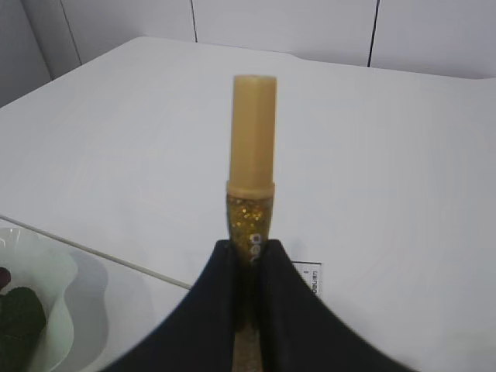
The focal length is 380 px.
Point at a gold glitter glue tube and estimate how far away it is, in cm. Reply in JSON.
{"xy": [250, 185], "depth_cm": 10.1}
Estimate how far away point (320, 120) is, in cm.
60.3
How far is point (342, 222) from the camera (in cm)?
42.3
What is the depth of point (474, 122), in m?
0.569
